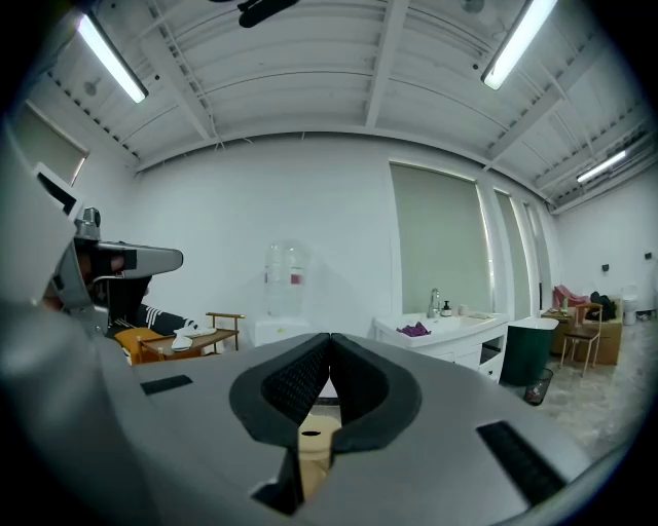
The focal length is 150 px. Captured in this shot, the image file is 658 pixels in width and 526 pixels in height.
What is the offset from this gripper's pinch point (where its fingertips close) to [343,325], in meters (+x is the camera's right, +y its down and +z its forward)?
(0.109, 0.475, 1.060)

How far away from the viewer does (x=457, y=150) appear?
137.6 cm

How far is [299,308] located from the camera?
3.061 ft

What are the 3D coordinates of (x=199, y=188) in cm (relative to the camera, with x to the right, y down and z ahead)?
(-153.4, -81.9, 141.1)

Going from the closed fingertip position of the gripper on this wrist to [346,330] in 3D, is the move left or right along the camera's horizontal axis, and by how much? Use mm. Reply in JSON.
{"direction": "right", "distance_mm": 134}

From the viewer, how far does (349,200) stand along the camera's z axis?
1376mm

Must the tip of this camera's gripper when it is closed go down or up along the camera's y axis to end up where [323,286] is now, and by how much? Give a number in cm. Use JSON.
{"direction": "down", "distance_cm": 16.9}

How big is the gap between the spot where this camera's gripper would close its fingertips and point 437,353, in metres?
0.967

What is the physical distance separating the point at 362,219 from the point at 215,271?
1.427 m

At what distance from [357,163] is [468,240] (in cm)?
152.8

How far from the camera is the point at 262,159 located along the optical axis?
147.4 cm

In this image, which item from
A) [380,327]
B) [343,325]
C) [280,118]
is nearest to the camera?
[380,327]

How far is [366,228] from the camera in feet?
4.355

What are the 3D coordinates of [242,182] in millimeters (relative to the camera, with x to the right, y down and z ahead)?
(-936, -802, 1414)

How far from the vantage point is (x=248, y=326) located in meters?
1.159

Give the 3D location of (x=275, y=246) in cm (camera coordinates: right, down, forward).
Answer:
(-35.2, -7.7, 94.5)

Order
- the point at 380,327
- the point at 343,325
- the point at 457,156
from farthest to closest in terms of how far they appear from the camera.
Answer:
the point at 457,156 → the point at 343,325 → the point at 380,327

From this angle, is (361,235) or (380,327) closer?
(380,327)

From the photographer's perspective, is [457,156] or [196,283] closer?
[196,283]

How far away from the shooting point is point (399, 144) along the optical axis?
5.109 ft

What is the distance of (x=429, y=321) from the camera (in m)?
1.087

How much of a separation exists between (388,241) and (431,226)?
0.597 metres

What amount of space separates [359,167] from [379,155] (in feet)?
1.085

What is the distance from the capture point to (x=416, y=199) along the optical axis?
1.501 metres

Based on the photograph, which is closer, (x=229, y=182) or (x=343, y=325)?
(x=343, y=325)

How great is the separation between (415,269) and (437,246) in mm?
379

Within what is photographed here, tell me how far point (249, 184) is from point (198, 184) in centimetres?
74.8
